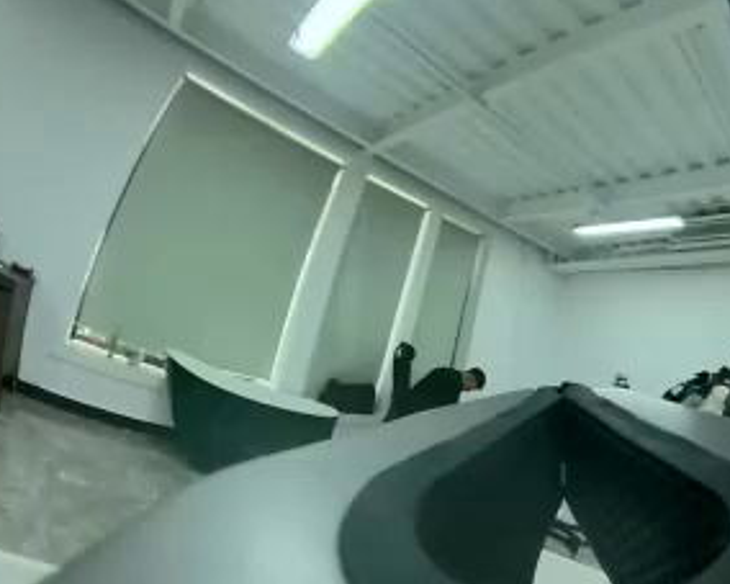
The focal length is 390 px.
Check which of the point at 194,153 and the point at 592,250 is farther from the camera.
point at 592,250
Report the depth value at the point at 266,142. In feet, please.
12.0
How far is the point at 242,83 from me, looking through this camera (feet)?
11.3
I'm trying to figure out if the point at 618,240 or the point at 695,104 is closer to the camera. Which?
point at 695,104
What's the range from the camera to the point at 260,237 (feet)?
12.3
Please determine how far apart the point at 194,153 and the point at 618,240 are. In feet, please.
15.3
